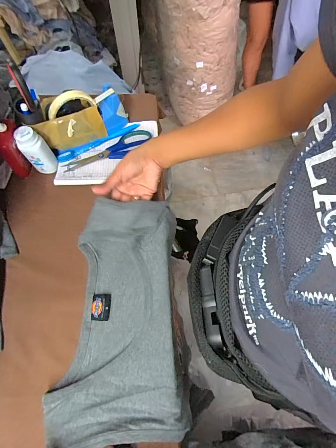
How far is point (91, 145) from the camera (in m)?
0.52
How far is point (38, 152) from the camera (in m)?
0.45
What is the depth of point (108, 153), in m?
0.51
